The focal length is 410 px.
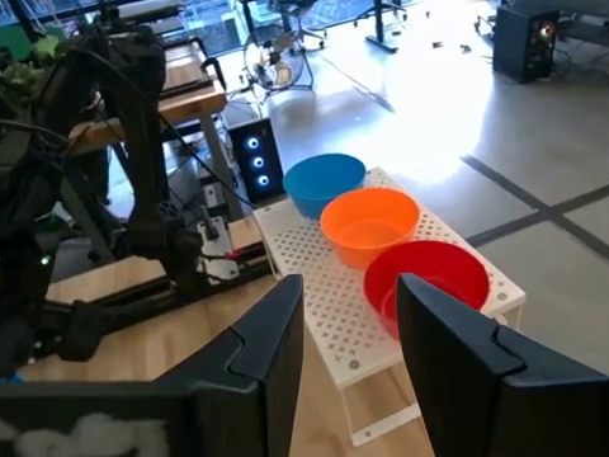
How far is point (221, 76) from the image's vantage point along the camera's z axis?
1776 millimetres

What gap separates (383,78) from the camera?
3805mm

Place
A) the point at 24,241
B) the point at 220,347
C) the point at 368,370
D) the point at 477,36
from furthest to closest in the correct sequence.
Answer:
the point at 477,36
the point at 24,241
the point at 368,370
the point at 220,347

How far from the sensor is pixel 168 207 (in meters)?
0.629

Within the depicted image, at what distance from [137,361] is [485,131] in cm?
264.8

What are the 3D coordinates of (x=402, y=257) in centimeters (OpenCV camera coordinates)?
(10.7, 3.1, 44.3)

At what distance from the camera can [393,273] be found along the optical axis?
44.4 cm

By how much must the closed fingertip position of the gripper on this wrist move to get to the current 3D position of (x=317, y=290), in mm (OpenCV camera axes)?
(1, 53, 371)

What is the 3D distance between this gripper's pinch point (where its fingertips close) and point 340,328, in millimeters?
333

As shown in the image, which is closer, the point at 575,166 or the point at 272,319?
the point at 272,319

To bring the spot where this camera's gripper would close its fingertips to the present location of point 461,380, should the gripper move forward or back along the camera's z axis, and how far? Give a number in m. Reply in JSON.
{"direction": "back", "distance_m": 0.038}

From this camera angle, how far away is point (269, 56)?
3.898 meters

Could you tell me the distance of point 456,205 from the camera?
210.6cm

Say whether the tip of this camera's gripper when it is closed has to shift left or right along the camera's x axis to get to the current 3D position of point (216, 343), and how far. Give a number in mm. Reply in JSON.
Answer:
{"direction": "left", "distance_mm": 29}

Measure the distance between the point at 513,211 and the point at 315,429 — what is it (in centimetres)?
183.7

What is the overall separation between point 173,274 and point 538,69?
342.1 centimetres

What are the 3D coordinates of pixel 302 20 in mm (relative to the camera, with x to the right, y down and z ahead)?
(-16, -2315, 4575)

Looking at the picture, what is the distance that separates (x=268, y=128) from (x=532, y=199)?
4.666 feet

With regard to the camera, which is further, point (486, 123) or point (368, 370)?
point (486, 123)

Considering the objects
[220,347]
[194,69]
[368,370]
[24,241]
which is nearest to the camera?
[220,347]

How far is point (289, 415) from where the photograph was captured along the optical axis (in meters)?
0.085

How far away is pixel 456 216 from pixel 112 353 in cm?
176.1

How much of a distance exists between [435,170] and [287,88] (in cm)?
207.1

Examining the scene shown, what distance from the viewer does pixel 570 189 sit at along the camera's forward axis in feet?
6.682

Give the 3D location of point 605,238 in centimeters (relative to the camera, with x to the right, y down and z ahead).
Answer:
(131.5, 4.2, 173.4)

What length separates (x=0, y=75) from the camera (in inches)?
57.97

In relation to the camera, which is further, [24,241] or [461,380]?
[24,241]
